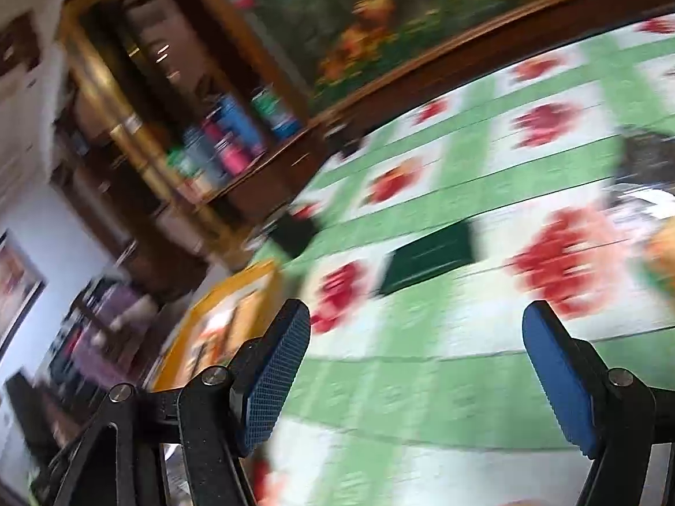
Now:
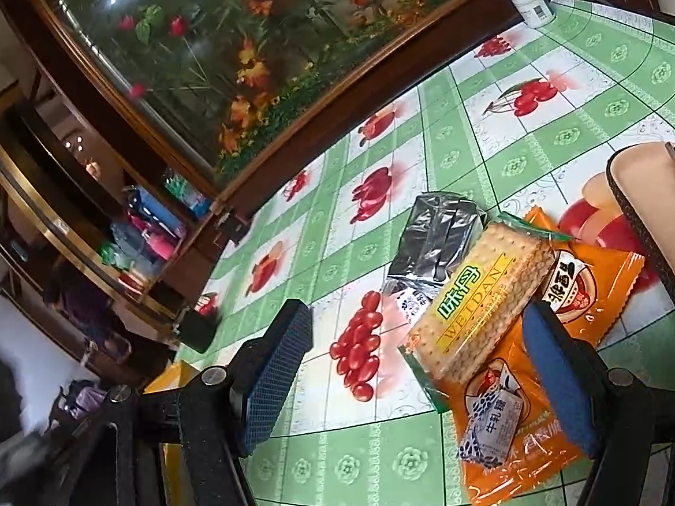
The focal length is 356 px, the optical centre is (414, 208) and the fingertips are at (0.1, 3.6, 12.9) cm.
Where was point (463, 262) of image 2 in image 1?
out of view
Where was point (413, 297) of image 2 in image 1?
[633, 213]
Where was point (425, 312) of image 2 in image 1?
[665, 223]
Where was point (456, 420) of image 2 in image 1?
out of view
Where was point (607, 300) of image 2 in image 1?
out of view
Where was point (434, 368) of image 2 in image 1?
out of view
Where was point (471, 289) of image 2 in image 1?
out of view
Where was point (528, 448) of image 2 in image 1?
out of view
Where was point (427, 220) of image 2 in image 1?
[653, 142]
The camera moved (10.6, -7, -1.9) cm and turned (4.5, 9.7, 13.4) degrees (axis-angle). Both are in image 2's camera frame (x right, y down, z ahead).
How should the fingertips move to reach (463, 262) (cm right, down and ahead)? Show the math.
In image 1: out of view, so can't triangulate
Depth ≈ 20.2 cm
Right of the camera = (x - centre x) × depth / focal length = (463 - 414) × 20.2 / 356 = 2.8 cm
Down from the camera = (y - centre y) × depth / focal length = (262 - 208) × 20.2 / 356 = 3.1 cm
Offset = (right, down, depth) - fingertips = (2.8, 3.1, 20.2) - (0.1, 3.6, 12.9) = (2.7, -0.5, 7.3) cm
Would closing now pinch that exact spot? no
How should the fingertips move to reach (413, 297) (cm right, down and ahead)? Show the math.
In image 1: (633, 213)
Lens distortion: too large to triangulate
Depth ≈ 23.5 cm
Right of the camera = (x - centre x) × depth / focal length = (413 - 414) × 23.5 / 356 = -0.1 cm
Down from the camera = (y - centre y) × depth / focal length = (297 - 208) × 23.5 / 356 = 5.9 cm
Offset = (right, down, depth) - fingertips = (-0.1, 5.9, 23.5) - (0.1, 3.6, 12.9) = (-0.2, 2.3, 10.6) cm
Would closing now pinch that exact spot? no
